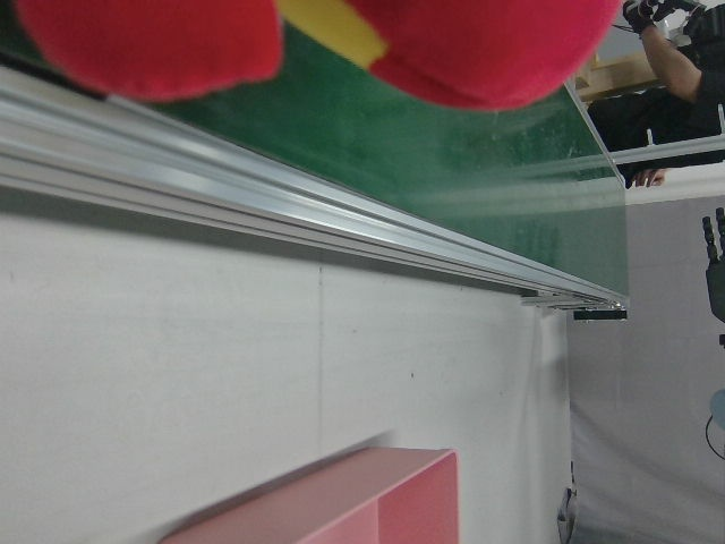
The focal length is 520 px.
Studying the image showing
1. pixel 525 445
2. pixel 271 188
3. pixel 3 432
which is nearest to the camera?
pixel 271 188

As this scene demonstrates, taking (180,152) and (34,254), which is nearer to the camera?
(180,152)

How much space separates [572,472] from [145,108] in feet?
5.472

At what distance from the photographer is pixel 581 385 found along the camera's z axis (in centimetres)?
152.6

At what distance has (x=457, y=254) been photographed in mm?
352

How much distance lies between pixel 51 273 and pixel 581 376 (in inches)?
58.75

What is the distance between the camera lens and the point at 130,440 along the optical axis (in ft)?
1.186

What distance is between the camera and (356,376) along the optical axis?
604 mm

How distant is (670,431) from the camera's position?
1397mm

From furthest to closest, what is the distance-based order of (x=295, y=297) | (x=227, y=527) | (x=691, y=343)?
(x=691, y=343), (x=295, y=297), (x=227, y=527)

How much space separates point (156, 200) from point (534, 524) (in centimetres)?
124.9

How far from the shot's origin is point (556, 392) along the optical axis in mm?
1423

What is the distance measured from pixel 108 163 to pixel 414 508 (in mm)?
558

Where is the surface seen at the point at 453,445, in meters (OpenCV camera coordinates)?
(0.140, 0.275, 0.827)

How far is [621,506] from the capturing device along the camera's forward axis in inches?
57.56

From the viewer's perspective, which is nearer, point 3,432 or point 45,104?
point 45,104

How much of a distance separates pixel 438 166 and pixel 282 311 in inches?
9.28

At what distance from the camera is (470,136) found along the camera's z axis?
38.4 cm

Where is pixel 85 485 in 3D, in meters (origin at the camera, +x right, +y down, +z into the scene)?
(-0.179, 0.137, 0.333)

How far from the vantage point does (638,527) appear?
1.435 m

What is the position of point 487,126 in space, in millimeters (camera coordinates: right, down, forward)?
(98, -117, 419)

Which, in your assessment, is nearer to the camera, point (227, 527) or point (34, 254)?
point (34, 254)

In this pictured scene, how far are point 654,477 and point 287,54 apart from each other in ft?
5.243
